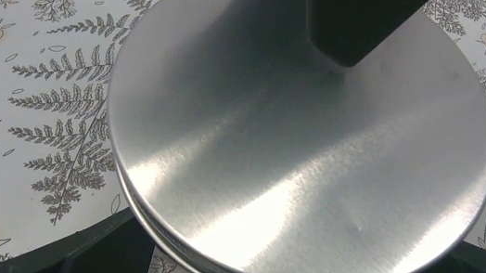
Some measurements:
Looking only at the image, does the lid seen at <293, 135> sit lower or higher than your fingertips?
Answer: higher
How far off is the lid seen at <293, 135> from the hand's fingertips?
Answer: 8.1 cm
